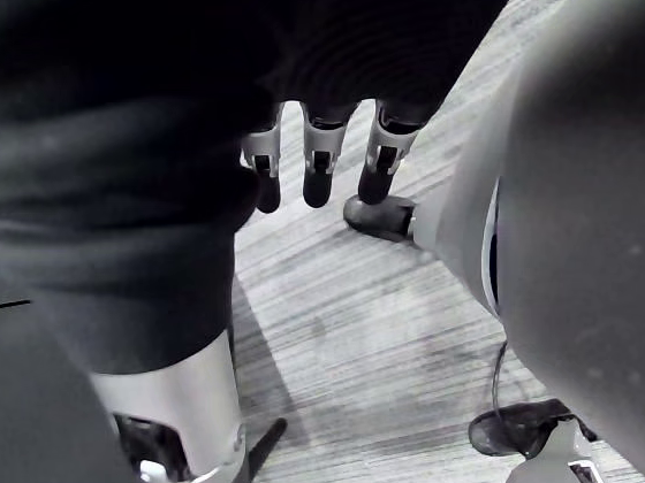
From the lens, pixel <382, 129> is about 14.9cm away.
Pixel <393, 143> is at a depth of 15.9cm.
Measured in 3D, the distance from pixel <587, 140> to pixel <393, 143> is 9.6cm.
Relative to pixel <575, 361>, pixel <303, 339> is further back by 57.5cm.
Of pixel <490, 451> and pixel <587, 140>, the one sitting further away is pixel <490, 451>.
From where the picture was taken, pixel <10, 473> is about 28.8cm away.
